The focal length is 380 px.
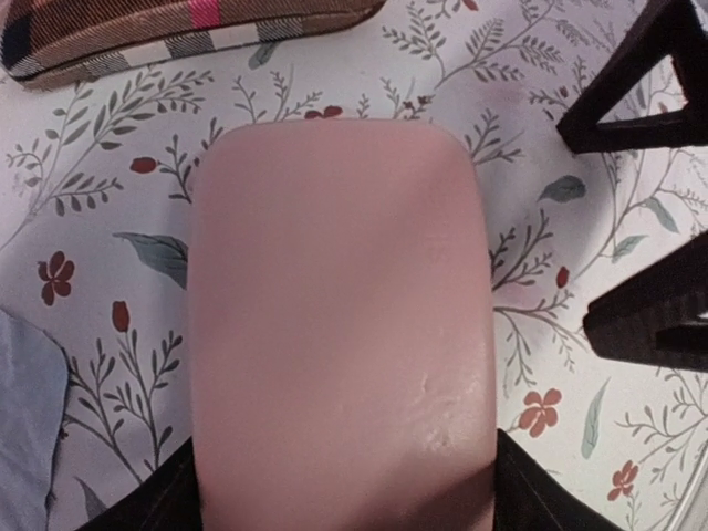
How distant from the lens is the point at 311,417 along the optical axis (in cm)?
7.1

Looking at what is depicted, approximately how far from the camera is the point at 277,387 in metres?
0.072

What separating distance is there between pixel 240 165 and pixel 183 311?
0.160ft

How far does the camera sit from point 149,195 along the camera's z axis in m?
0.108

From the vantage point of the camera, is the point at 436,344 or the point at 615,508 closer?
the point at 436,344

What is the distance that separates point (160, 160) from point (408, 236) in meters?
0.085

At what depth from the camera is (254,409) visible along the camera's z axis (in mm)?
70

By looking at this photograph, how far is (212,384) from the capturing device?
0.232 feet

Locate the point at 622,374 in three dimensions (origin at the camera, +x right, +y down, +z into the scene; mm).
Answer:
(108, 45, 118)

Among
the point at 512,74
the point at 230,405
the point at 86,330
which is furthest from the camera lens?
the point at 512,74

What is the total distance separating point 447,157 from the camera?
0.280 ft

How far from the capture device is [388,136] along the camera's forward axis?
3.36 inches

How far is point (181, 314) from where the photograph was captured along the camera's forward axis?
0.336 feet

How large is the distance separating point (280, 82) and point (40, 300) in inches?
4.41

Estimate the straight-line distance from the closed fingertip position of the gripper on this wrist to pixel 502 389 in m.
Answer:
0.053

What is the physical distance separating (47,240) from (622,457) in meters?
0.231

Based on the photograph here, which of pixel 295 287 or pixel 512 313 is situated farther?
pixel 512 313

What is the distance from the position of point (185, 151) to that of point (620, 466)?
20.3 centimetres

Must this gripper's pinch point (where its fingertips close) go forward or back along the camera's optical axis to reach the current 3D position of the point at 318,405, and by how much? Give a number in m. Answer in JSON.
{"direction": "back", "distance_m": 0.022}

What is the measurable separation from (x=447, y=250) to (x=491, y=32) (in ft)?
0.411

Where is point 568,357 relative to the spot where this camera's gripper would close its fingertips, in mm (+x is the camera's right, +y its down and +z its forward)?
(77, -17, 23)

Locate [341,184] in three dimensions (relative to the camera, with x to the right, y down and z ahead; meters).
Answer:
(-0.002, -0.017, 0.082)

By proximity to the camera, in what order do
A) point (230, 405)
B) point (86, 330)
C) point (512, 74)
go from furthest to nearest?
1. point (512, 74)
2. point (86, 330)
3. point (230, 405)

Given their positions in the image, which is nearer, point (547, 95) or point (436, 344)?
point (436, 344)

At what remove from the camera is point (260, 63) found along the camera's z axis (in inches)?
4.80

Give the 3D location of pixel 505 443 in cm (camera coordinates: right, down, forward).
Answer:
(3.7, 4.4, 7.9)

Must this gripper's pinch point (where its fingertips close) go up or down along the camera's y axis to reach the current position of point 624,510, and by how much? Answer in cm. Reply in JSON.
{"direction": "down", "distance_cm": 5.6}
